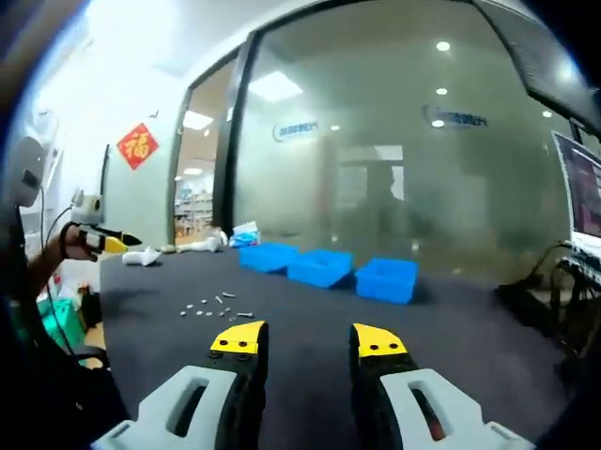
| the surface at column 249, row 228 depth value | 83.7 cm |
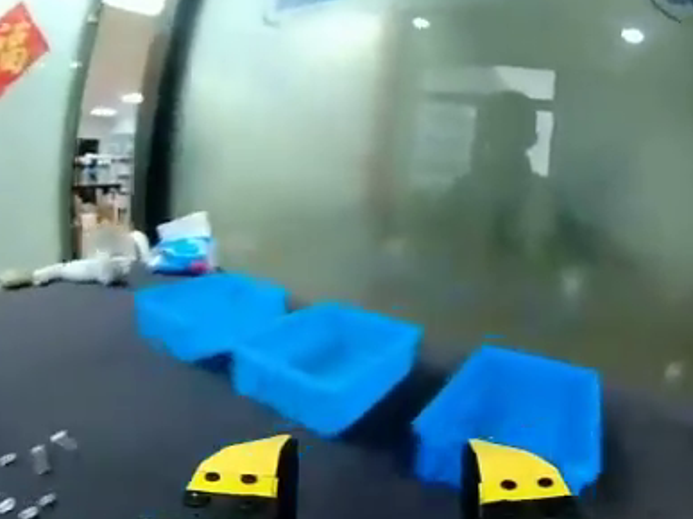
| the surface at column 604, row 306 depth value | 38.2 cm |
